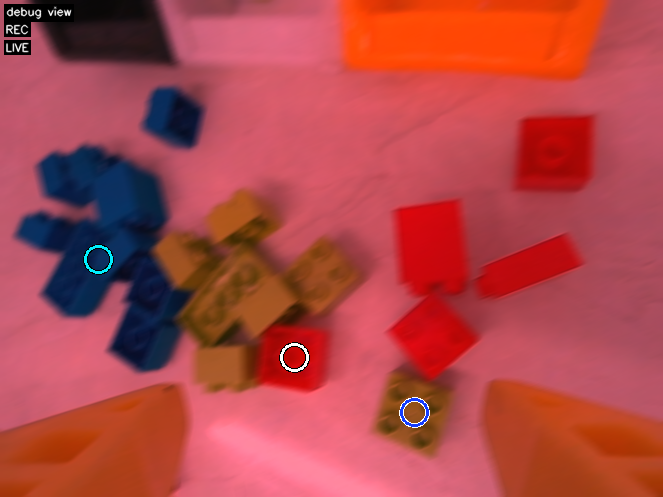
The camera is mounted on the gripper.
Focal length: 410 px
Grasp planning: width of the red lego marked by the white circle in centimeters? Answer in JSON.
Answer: {"result_cm": 3.6}
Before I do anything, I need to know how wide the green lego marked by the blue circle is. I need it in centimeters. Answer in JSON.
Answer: {"result_cm": 3.1}
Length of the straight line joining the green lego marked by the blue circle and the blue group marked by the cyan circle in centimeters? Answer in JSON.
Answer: {"result_cm": 21.4}
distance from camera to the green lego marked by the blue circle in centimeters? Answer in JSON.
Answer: {"result_cm": 19.5}
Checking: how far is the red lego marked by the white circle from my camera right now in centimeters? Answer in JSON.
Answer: {"result_cm": 21.9}
